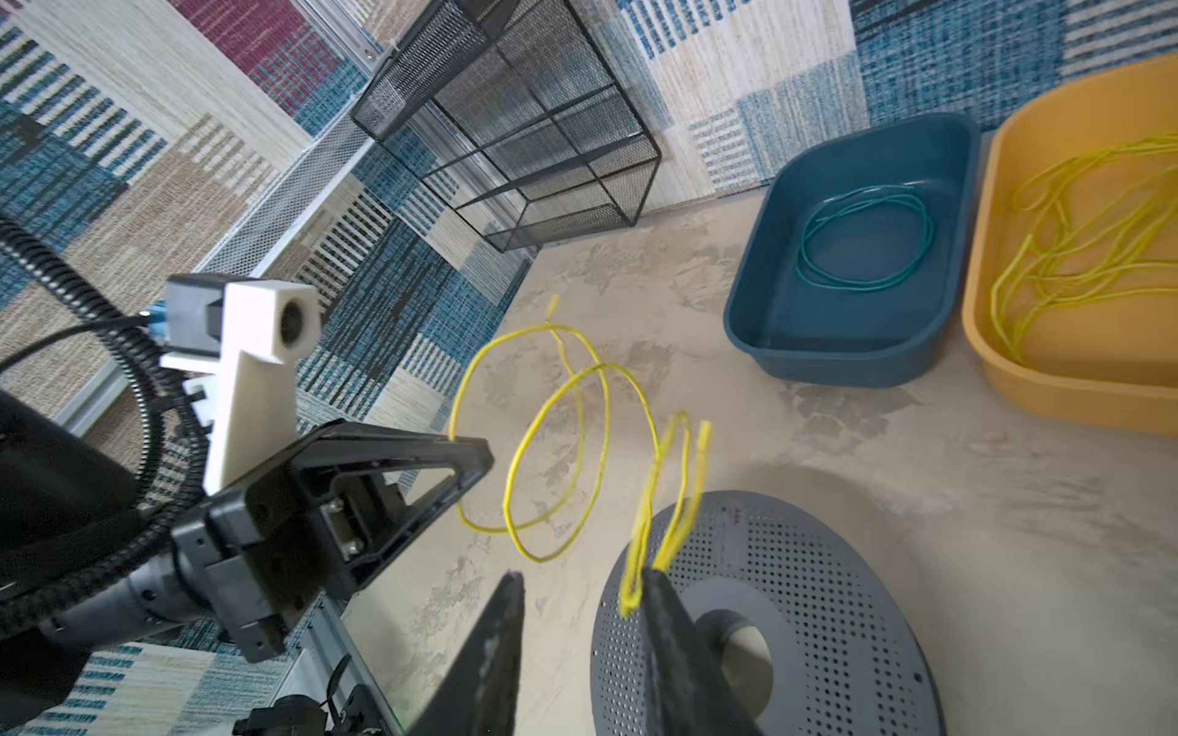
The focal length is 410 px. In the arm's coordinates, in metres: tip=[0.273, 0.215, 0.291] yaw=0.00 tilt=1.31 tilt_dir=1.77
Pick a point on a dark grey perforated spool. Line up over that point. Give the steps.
Dark grey perforated spool: at (853, 683)
Going straight down, the gripper lands at: (815, 707)
Gap right in the image ≈ 0.022 m
Gap up in the image ≈ 0.008 m
Image right, in the arm's axes = (cos(yaw), sin(yaw)) = (cos(0.00), sin(0.00)) = (1.000, 0.000)
Image up, in the arm's axes = (-sin(yaw), cos(yaw)) = (0.000, 1.000)
Move = gap right · image right + gap up · image up = 0.022 · (1.000, 0.000) + 0.008 · (0.000, 1.000) = (0.022, 0.008) m
Goal = tip + move = (0.273, 0.215) + (0.022, 0.008) = (0.295, 0.223) m
Distance to move = √(0.022² + 0.008²) = 0.023 m
Lined up already (within 0.02 m)? 0.023 ≥ 0.02, so no
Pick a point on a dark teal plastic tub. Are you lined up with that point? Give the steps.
Dark teal plastic tub: at (819, 335)
Going straight down, the gripper lands at: (815, 707)
Gap right in the image ≈ 0.091 m
Gap up in the image ≈ 0.261 m
Image right, in the arm's axes = (cos(yaw), sin(yaw)) = (cos(0.00), sin(0.00)) = (1.000, 0.000)
Image up, in the arm's axes = (-sin(yaw), cos(yaw)) = (0.000, 1.000)
Move = gap right · image right + gap up · image up = 0.091 · (1.000, 0.000) + 0.261 · (0.000, 1.000) = (0.091, 0.261) m
Goal = tip + move = (0.273, 0.215) + (0.091, 0.261) = (0.364, 0.476) m
Distance to move = √(0.091² + 0.261²) = 0.276 m
Lined up (within 0.02 m)? 0.276 ≥ 0.02, so no
